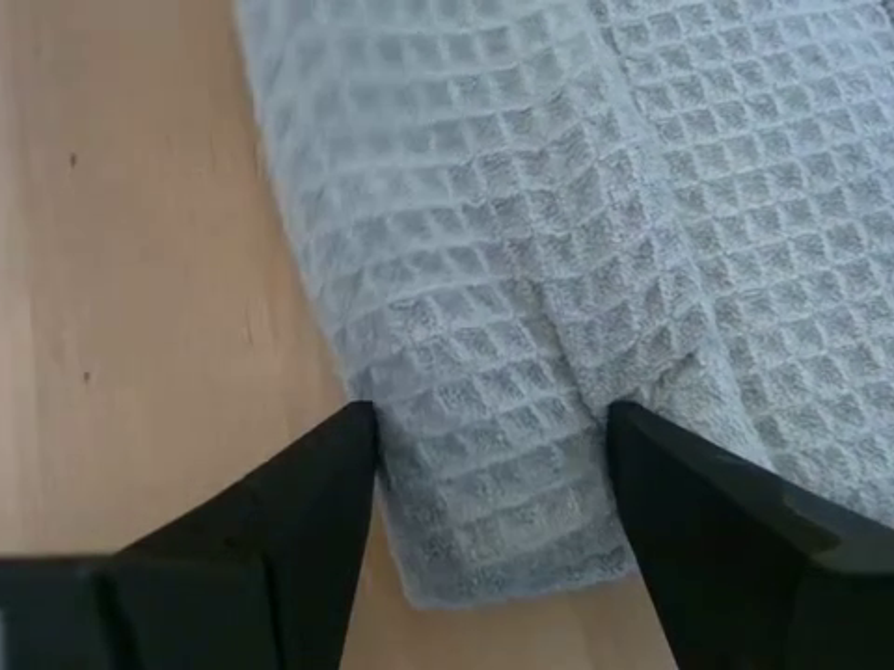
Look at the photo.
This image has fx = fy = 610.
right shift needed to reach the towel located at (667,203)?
yes
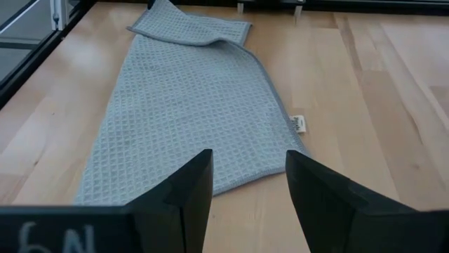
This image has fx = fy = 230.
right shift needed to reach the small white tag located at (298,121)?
yes
